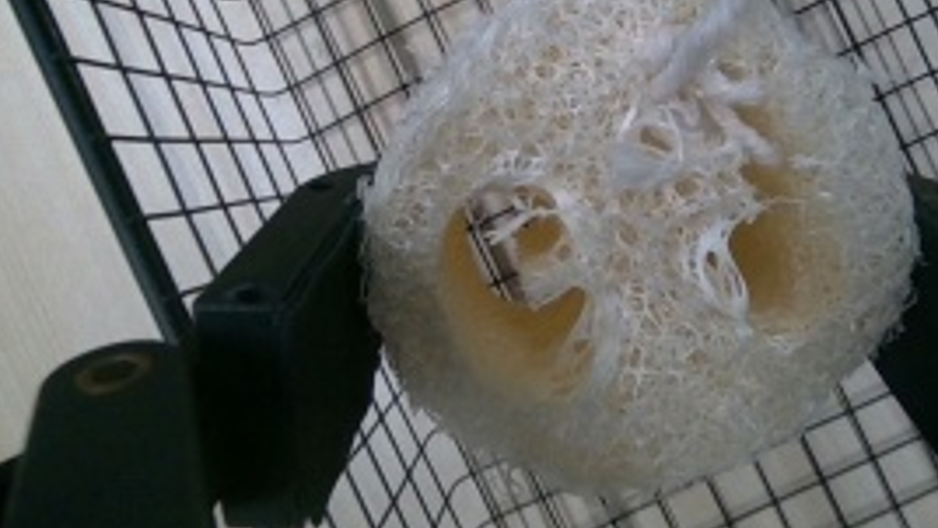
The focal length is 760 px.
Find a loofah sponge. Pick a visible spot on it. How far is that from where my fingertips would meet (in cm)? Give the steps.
Where the fingertips would meet: pixel (608, 201), depth ≈ 11.2 cm
Loofah sponge: pixel (638, 222), depth ≈ 7.0 cm
Forward = object depth − fingertip depth = 7.0 − 11.2 = -4.2 cm
Right of the fingertips ≈ -0.1 cm
Down from the fingertips ≈ -0.1 cm
Straight-line distance = √(forward² + right² + down²) = √((-4.2)² + (-0.1)² + (-0.1)²) = 4.2 cm
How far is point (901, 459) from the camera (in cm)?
18.5
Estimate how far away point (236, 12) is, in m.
0.191
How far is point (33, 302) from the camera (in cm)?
19.5
